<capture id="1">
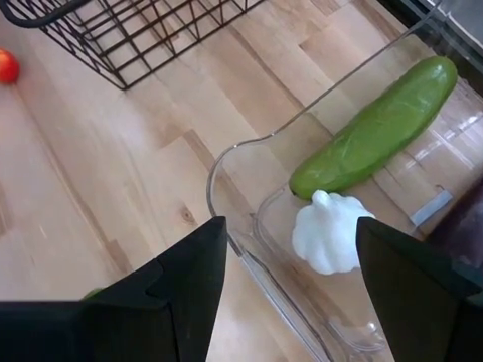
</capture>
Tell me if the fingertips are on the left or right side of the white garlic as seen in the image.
Left

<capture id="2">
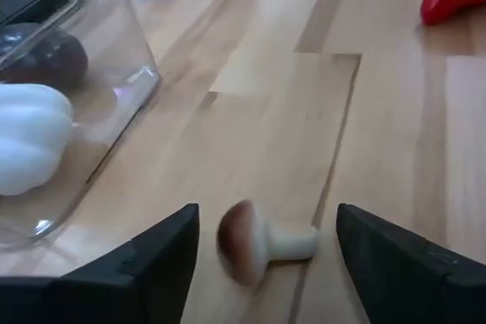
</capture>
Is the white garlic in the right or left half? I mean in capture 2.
Left

